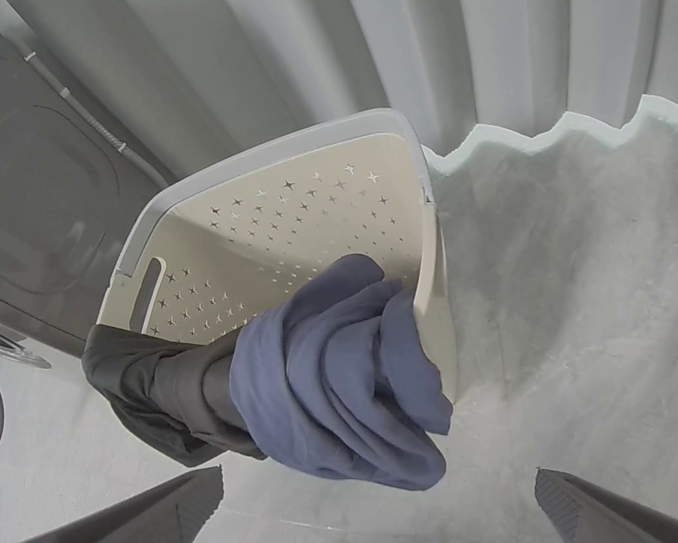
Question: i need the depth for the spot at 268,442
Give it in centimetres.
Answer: 22.1 cm or so.

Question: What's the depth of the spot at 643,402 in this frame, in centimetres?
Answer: Depth: 34.3 cm.

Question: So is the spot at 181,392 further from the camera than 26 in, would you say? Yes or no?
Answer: no

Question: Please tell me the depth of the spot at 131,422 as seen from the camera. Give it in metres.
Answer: Approximately 0.310 m.

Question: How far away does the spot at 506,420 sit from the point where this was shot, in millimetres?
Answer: That's 423 mm.

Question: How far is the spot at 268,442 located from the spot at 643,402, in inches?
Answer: My estimate is 19.8 in.

